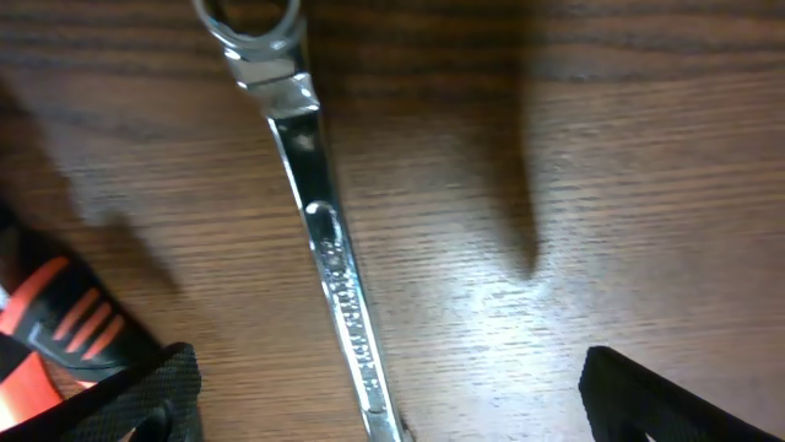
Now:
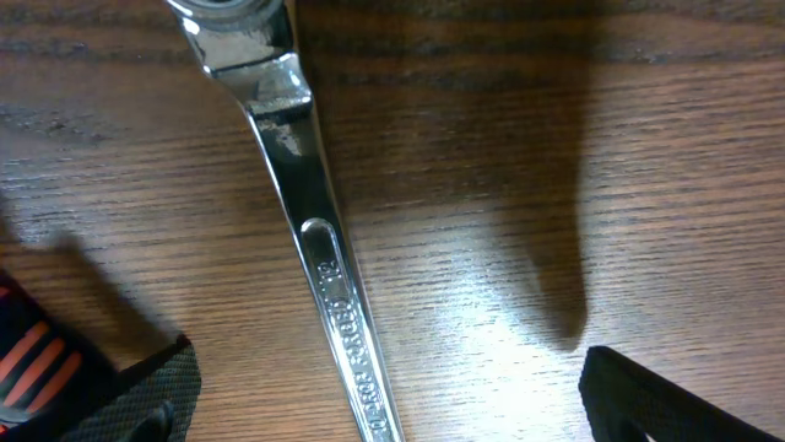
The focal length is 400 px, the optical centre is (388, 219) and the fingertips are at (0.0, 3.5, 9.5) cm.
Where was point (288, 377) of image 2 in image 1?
[295, 343]
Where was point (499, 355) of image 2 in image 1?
[475, 326]
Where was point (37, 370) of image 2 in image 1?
[90, 327]
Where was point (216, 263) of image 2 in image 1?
[238, 240]
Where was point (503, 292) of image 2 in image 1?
[476, 269]
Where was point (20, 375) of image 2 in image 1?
[76, 330]
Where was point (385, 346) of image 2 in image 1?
[377, 316]
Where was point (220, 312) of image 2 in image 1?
[239, 283]
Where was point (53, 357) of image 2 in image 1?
[102, 318]
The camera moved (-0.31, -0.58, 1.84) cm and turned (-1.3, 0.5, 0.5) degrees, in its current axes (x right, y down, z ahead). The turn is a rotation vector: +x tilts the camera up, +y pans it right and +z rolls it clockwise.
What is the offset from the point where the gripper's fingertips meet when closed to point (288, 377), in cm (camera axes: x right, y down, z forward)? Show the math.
In image 1: (295, 343)
Lens distortion: small
Corrected for the turn = (295, 343) rotated by (1.3, -0.5, -0.5) degrees = (293, 334)
Shift in y = 334 - 377 = -43 px
Pixels from centre = 334 - 219 = 115 px
Depth = (focal length · move down - pixels from centre · move ahead) / shift = (400 · (-0.58) - 115 · 1.84) / (-43) = (-232 - 211.6) / (-43) = -443.6 / (-43) = 10.3 cm
Right of the camera = (x - centre x) · depth / focal length = (288 - 388) · 10.3 / 400 = -2.6 cm
Down from the camera = (y - centre y) · depth / focal length = (377 - 219) · 10.3 / 400 = 4.1 cm
From the fingertips = (right, down, depth) - fingertips = (-2.6, 4.1, 10.3) - (0.0, 3.5, 9.5) = (-2.6, 0.6, 0.8) cm
Between the fingers? maybe
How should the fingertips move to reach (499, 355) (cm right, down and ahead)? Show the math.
In image 1: (475, 326)
Lens distortion: small
Corrected for the turn = (475, 326) rotated by (1.3, -0.5, -0.5) degrees = (472, 315)
Shift in y = 315 - 355 = -40 px
Pixels from centre = 315 - 219 = 96 px
Depth = (focal length · move down - pixels from centre · move ahead) / shift = (400 · (-0.58) - 96 · 1.84) / (-40) = (-232 - 176.64) / (-40) = -408.64 / (-40) = 10.2 cm
Right of the camera = (x - centre x) · depth / focal length = (499 - 388) · 10.2 / 400 = 2.8 cm
Down from the camera = (y - centre y) · depth / focal length = (355 - 219) · 10.2 / 400 = 3.5 cm
From the fingertips = (right, down, depth) - fingertips = (2.8, 3.5, 10.2) - (0.0, 3.5, 9.5) = (2.8, 0.0, 0.7) cm
Between the fingers? maybe
